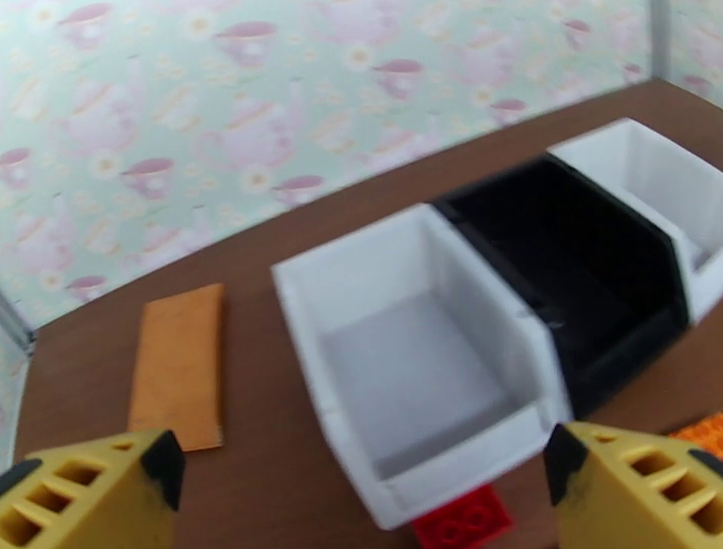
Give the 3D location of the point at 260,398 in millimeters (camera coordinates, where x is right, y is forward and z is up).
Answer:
(-77, 310, -95)

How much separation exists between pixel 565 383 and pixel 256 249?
1.114ft

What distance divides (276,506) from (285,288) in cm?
14.7

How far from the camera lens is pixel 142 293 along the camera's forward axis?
0.441 metres

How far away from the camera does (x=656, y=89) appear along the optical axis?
0.534 m

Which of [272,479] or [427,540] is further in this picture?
[272,479]

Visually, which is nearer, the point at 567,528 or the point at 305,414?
the point at 567,528

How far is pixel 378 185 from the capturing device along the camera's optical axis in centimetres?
48.2

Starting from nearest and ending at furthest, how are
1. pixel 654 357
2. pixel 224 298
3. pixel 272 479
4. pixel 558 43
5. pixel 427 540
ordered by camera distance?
pixel 427 540 < pixel 654 357 < pixel 272 479 < pixel 224 298 < pixel 558 43

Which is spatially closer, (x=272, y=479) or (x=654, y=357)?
(x=654, y=357)

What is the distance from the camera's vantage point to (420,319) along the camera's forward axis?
0.327 m

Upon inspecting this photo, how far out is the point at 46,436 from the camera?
31.1cm

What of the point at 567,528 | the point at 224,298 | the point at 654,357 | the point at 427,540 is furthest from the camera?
the point at 224,298

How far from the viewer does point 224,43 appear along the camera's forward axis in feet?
1.250

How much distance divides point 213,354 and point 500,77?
497 millimetres

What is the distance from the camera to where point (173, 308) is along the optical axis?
0.375m

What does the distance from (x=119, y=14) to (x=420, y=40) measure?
0.351 meters

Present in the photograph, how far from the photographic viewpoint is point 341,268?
305mm

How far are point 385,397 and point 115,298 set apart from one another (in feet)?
1.166

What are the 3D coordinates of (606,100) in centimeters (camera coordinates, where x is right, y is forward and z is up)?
(38.2, 53.2, 26.3)

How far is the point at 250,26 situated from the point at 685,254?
44.8 centimetres

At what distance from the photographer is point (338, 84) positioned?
0.455 metres

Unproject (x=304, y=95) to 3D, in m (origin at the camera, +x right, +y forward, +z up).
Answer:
(-0.064, 0.449, 0.201)
